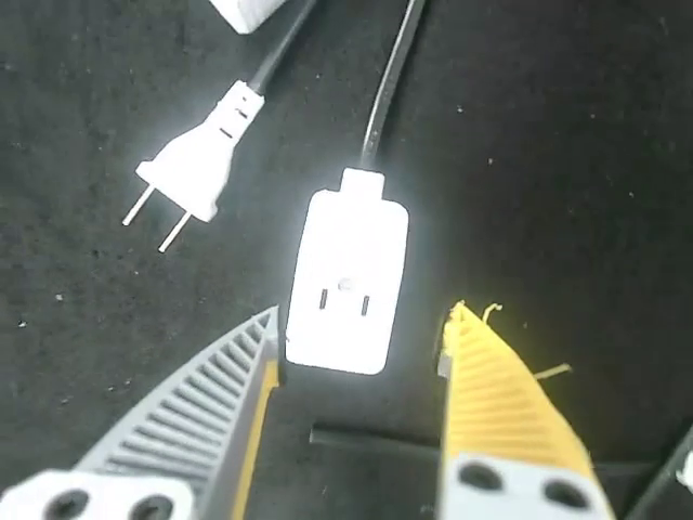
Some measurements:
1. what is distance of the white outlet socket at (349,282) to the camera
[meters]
0.142
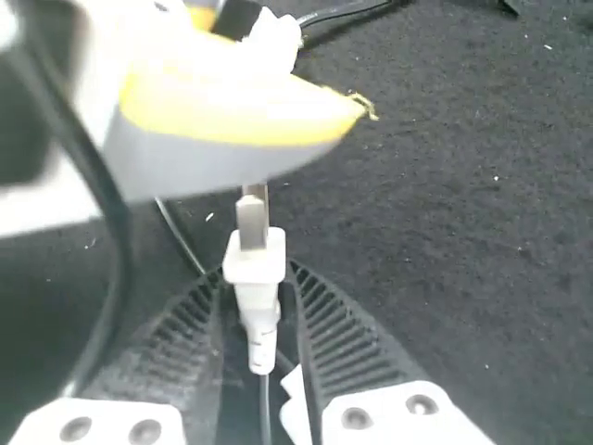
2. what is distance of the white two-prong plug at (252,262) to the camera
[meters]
0.109
